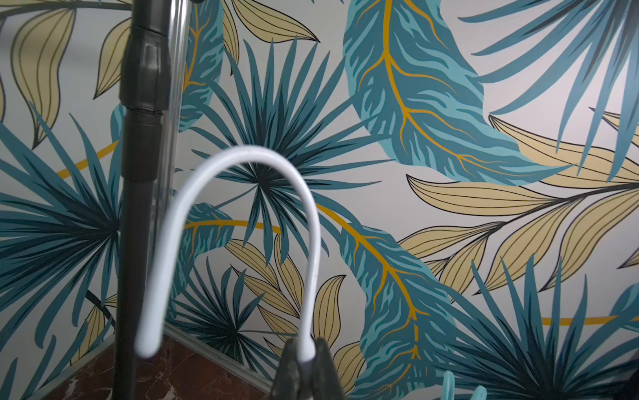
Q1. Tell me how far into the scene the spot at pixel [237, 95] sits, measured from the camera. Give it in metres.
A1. About 0.556 m.

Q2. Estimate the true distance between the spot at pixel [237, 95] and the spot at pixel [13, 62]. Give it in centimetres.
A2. 33.1 cm or so.

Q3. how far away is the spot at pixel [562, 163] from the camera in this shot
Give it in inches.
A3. The depth is 17.3 in.

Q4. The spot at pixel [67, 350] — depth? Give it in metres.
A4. Roughly 0.555 m.

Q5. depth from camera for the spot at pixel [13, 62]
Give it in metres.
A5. Depth: 0.348 m.

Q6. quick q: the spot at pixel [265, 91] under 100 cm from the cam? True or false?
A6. true

